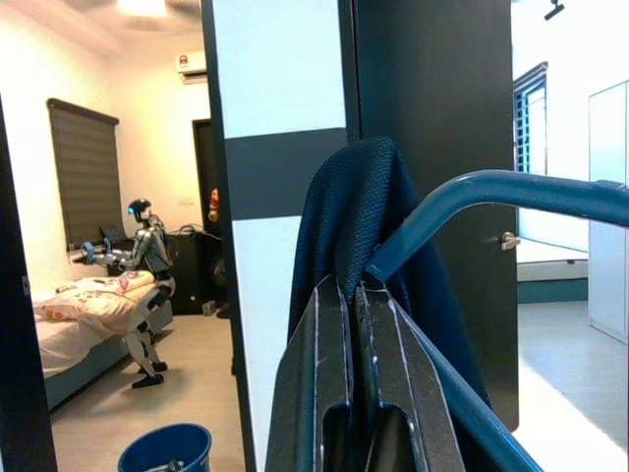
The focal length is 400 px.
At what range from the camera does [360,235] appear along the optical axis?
10.2 centimetres

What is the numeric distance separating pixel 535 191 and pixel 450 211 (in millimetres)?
19

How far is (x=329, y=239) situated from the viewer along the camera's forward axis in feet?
0.364

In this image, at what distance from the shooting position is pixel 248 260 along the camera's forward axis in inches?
39.63

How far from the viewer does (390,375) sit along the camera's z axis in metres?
0.069

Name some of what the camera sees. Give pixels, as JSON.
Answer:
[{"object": "black-and-white doorframe", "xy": [280, 177]}, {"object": "dark roller blind", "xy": [86, 172]}, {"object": "round blue bucket", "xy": [164, 450]}]

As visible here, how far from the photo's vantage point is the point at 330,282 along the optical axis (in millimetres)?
97

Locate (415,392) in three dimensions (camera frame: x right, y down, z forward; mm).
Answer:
(17, 27, 67)

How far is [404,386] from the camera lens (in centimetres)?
6.7

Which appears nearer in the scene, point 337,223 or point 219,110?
point 337,223

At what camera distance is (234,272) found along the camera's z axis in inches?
40.30

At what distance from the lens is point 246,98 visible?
103.1 centimetres

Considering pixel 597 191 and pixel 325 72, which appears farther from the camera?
pixel 325 72

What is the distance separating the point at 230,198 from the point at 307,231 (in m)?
0.944

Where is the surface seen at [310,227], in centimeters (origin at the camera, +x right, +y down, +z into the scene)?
(-0.1, -0.2, 11.6)

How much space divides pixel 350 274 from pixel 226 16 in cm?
112.4

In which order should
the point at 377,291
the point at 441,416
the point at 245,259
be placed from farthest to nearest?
the point at 245,259 > the point at 377,291 > the point at 441,416
